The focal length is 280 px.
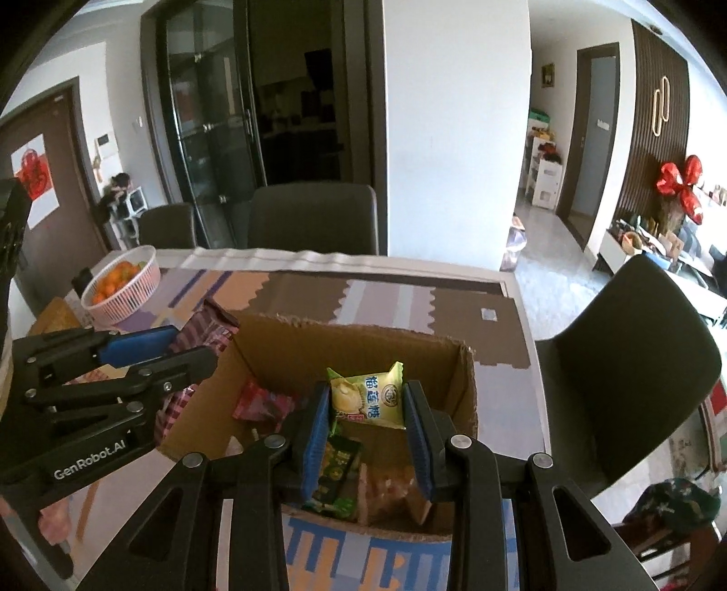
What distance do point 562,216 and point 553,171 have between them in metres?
0.55

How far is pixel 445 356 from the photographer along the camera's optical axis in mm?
219

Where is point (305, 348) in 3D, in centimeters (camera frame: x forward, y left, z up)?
(25.0, 5.7, -3.2)

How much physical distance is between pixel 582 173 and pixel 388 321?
3.30 meters

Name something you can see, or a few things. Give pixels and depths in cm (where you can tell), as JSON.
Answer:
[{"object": "yellow-green durian candy packet", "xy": [370, 393], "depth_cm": 11.1}, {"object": "orange-brown packet", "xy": [391, 491]}, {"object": "red packet", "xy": [259, 403], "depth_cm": 28.3}, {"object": "green packet", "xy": [336, 473], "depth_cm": 24.7}]

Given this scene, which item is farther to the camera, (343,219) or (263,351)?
(343,219)

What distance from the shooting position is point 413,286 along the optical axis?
503mm

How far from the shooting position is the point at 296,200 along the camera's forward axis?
668 mm

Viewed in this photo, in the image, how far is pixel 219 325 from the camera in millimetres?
163

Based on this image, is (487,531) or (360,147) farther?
(360,147)

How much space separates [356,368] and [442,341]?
86 millimetres

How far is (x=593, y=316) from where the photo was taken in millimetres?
507

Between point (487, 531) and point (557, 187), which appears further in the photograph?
point (557, 187)

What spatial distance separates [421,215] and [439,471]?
1302mm

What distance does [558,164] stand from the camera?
2279 millimetres

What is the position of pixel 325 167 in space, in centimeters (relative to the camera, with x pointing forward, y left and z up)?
(297.3, 50.5, 172.7)

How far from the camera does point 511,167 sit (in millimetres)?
974

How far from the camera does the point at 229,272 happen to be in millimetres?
568
